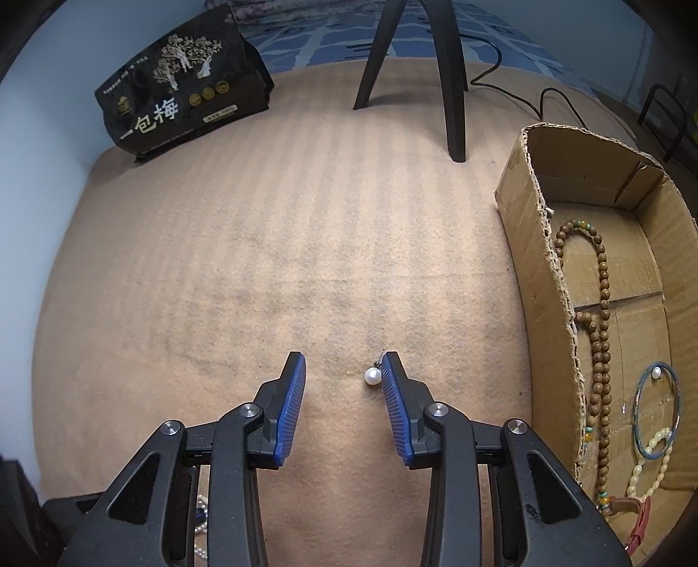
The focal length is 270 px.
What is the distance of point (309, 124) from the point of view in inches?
8.80

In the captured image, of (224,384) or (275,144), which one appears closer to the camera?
(224,384)

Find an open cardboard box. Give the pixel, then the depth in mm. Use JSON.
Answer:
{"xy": [537, 227], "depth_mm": 86}

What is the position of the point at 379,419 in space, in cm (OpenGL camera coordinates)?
(1.8, -6.6, -12.4)

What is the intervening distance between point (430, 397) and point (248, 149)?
0.846 feet

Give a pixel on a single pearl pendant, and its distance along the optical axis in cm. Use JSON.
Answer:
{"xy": [371, 376], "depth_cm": 12.9}

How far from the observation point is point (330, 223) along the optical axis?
17.3 cm

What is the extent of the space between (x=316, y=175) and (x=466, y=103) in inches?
7.06

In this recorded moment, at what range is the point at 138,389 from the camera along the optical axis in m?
0.157

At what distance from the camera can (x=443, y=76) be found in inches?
5.54

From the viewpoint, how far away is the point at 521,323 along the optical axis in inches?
4.94

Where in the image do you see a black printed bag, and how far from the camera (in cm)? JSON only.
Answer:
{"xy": [183, 87], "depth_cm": 20.7}

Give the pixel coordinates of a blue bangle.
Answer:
(657, 410)

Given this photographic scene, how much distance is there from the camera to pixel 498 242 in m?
0.146

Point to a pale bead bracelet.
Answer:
(650, 462)

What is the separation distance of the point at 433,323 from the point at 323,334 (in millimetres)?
60

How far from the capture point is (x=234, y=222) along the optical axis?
19.2 cm

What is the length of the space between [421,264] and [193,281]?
0.160m

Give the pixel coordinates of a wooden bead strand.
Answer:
(604, 305)

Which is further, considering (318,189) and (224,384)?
(318,189)

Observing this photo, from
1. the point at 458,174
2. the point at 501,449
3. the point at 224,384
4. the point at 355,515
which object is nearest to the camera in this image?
the point at 501,449

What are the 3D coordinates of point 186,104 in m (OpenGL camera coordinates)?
(-0.190, 0.224, -0.225)

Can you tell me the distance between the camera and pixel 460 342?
130mm
